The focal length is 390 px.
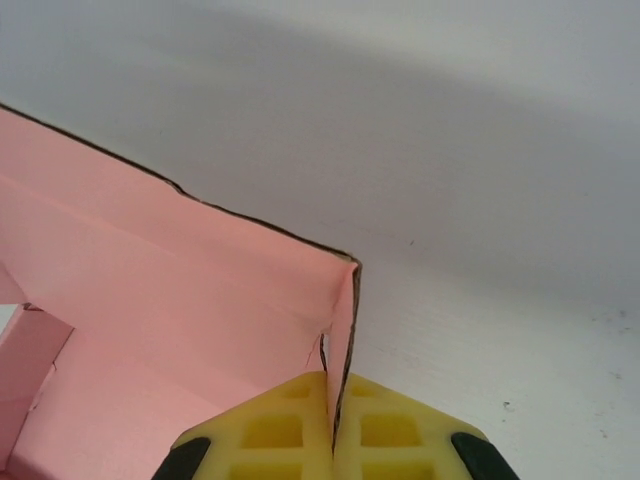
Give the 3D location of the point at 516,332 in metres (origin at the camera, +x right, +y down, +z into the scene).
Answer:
(0.099, 0.047, 0.198)

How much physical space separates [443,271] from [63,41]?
341 mm

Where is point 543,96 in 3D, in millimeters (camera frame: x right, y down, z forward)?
(128, -83, 223)

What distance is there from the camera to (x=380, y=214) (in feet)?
0.743

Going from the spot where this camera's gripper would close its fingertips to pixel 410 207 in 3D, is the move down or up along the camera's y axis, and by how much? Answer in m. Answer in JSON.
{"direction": "up", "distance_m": 0.054}

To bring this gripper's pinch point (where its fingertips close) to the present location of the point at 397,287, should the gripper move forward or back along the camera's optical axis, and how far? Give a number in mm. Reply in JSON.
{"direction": "forward", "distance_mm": 122}

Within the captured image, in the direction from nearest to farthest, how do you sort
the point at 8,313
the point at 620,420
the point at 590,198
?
the point at 620,420 < the point at 590,198 < the point at 8,313

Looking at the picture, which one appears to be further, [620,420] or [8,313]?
[8,313]

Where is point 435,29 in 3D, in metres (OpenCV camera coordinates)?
(0.072, -0.134, 0.247)

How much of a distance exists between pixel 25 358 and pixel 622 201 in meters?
0.345

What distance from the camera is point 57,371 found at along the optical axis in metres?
0.242

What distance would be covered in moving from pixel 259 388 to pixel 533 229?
0.170 meters

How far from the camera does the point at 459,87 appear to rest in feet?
0.769

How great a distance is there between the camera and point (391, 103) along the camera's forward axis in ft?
0.791

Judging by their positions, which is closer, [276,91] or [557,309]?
[557,309]

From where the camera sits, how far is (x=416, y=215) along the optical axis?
0.222m

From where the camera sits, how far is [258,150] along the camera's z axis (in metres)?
0.252

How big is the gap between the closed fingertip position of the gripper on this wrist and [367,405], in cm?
2.1

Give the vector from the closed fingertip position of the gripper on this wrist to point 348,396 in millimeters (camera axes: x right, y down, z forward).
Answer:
(4, -4, -16)

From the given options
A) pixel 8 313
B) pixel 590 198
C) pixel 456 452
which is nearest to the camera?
pixel 456 452

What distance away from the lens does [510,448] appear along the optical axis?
187 millimetres

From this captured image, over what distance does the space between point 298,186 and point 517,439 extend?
17.8 centimetres

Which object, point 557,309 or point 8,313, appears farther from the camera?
point 8,313

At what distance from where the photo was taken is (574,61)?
0.735ft

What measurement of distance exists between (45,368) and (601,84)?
370 millimetres

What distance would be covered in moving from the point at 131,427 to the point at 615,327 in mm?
266

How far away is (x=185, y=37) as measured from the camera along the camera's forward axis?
0.940 feet
